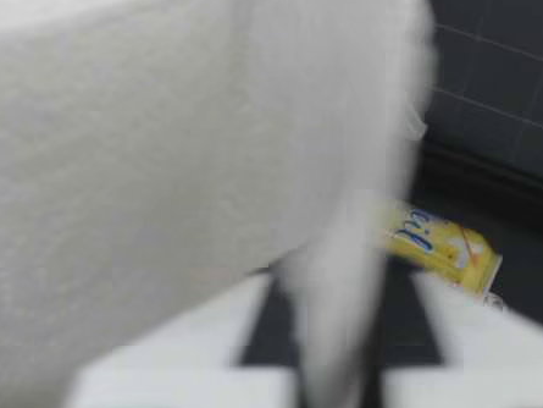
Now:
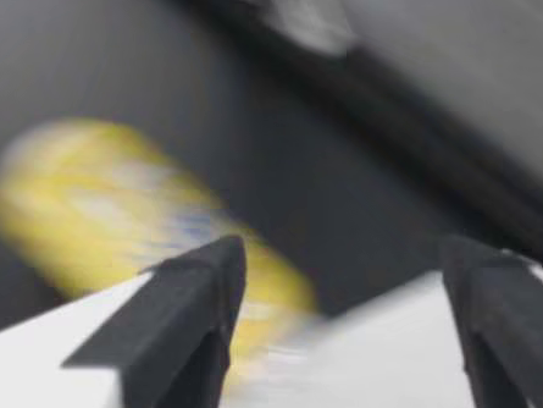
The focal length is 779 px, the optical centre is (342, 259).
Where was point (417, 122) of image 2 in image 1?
[488, 168]
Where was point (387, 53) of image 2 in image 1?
[446, 134]
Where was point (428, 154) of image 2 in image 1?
[505, 185]
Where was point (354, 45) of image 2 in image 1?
[424, 133]
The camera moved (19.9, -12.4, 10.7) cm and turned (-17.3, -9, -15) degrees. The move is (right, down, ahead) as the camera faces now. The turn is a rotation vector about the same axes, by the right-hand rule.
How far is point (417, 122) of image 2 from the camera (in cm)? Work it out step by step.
In image 1: (488, 168)
Lens distortion: small
Corrected for the turn = (488, 168) rotated by (17.3, 9, 15) degrees = (691, -30)
Disparity in x = 691 - 417 = 274 px
Pixels from centre = 691 - 342 = 349 px
Depth = (focal length * move right - pixels from centre * move ahead) / disparity = (779 * 19.9 - 349 * 10.7) / 274 = (15502.1 - 3734.3) / 274 = 11767.8 / 274 = 42.9 cm
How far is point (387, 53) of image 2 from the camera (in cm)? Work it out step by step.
In image 1: (446, 134)
Lens distortion: small
Corrected for the turn = (446, 134) rotated by (17.3, 9, 15) degrees = (658, -81)
Disparity in x = 658 - 387 = 271 px
Pixels from centre = 658 - 342 = 316 px
Depth = (focal length * move right - pixels from centre * move ahead) / disparity = (779 * 19.9 - 316 * 10.7) / 271 = (15502.1 - 3381.2) / 271 = 12120.9 / 271 = 44.7 cm
